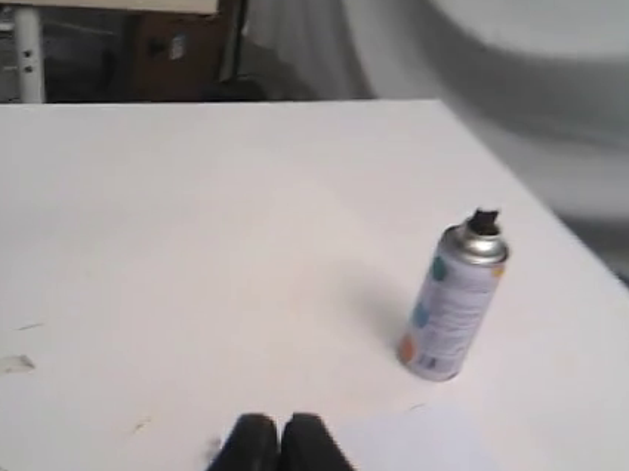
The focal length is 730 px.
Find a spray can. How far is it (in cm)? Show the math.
Position in the image: (471, 255)
Opposite edges: (425, 280), (487, 305)
Size in pixels = √((487 - 425)² + (305 - 280)²) = 67 px
Real size ≈ 5.3 cm
Depth = focal length × real size / size in pixels = 730 × 5.3 / 67 = 57.7 cm
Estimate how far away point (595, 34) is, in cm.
105.9
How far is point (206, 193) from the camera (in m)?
0.843
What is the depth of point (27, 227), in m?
0.747
